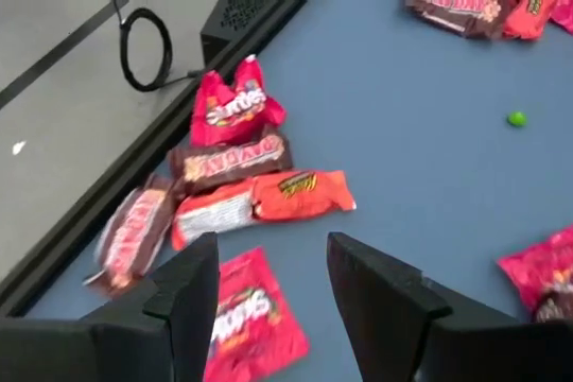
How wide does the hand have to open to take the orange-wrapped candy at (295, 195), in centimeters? 3.4 centimeters
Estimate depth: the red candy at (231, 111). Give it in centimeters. 26.2 centimeters
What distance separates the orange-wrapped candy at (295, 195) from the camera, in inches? 9.5 inches
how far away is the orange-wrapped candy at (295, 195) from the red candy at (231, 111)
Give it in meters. 0.081 meters
